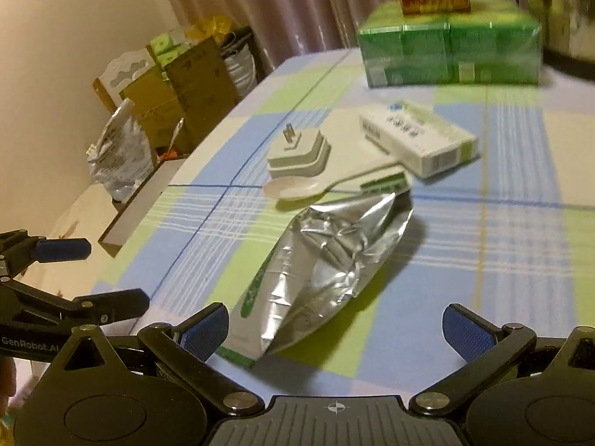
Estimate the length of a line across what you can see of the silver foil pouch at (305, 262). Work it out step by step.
Physical size ≈ 6.5 cm
Opposite edges: (276, 240), (352, 298)
Apparent size = √((352 − 276)² + (298 − 240)²) = 96 px
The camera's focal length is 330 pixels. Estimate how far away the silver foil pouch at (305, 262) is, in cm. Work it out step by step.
Depth = focal length × physical size / apparent size = 330 × 6.5 / 96 = 22.3 cm
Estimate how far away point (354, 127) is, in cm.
40.0
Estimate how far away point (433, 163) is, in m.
0.284
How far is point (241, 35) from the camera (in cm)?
131.5
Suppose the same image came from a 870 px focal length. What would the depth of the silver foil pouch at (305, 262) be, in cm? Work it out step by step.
Depth = focal length × physical size / apparent size = 870 × 6.5 / 96 = 58.9 cm
